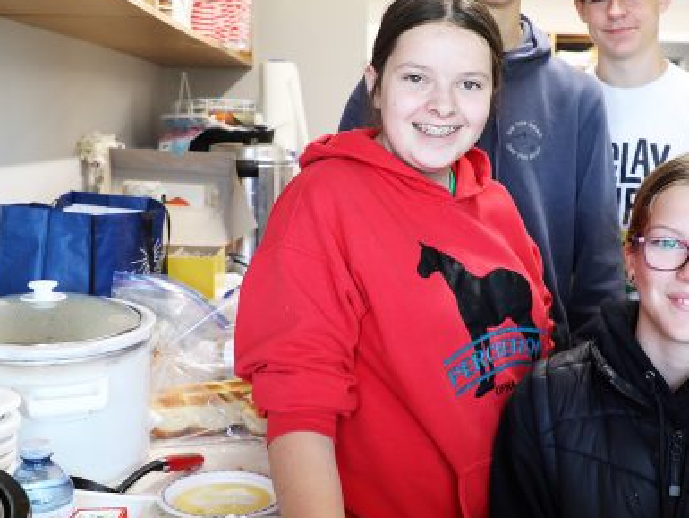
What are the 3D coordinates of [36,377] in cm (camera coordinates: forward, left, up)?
(123, 41, -16)

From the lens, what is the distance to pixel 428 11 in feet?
4.07

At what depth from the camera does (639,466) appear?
1173 mm

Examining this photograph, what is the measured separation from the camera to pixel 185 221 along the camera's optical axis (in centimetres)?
245

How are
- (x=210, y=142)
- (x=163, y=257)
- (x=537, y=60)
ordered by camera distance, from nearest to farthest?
(x=537, y=60), (x=163, y=257), (x=210, y=142)

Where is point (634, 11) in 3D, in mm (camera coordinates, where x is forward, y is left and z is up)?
(2056, -686, 584)

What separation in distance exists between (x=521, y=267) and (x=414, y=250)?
210 mm

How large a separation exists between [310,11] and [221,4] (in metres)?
1.12

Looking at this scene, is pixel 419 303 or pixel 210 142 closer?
pixel 419 303

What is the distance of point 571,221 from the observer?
5.56ft

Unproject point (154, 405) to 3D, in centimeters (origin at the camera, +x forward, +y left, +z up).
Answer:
(166, 34, -27)

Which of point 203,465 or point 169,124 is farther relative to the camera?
point 169,124

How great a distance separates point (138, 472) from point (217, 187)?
1253 millimetres

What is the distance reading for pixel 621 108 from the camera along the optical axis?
2.10 m

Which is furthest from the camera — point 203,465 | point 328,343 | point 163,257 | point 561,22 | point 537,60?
point 561,22

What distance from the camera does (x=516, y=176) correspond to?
1667mm

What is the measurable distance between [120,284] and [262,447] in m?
0.45

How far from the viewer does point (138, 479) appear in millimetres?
1341

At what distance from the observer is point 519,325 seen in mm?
1319

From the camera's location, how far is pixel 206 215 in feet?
8.11

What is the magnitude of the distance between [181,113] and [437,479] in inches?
92.9

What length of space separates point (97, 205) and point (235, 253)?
817 mm

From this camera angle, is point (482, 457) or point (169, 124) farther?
point (169, 124)
